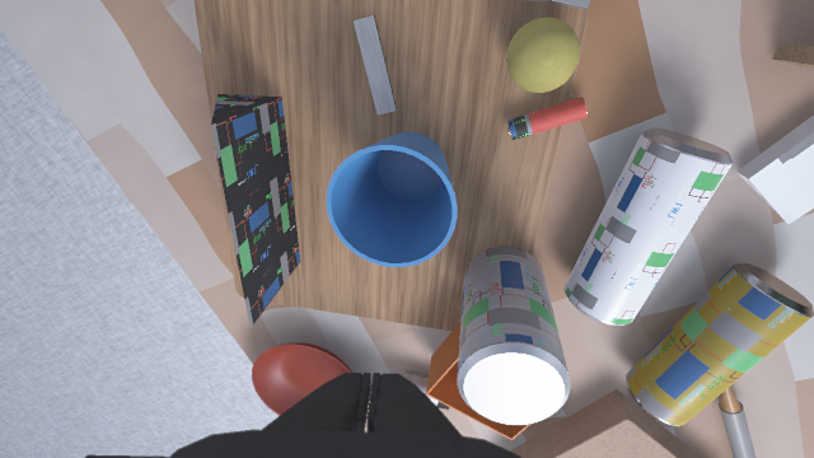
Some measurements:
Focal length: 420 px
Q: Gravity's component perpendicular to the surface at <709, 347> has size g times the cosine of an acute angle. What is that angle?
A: 42 degrees
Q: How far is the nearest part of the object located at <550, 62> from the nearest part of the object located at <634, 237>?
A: 6.1 cm
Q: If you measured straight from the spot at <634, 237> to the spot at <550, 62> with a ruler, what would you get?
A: 12.4 cm
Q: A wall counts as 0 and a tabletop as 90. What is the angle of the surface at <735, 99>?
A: 90 degrees
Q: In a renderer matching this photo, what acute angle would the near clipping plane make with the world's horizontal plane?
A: 28 degrees
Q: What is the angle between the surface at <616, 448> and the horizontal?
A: 0 degrees
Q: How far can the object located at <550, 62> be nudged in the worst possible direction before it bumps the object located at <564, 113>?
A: 1.6 cm
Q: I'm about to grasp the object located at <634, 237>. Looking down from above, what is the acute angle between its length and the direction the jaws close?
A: 78 degrees
